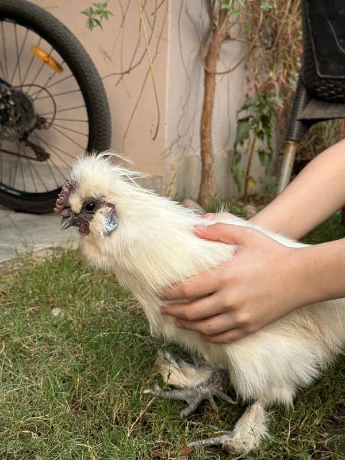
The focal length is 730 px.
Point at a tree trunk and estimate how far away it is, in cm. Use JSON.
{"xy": [208, 111], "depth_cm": 242.7}
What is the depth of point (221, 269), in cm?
117.0
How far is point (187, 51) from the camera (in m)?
2.361
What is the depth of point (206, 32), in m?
2.420
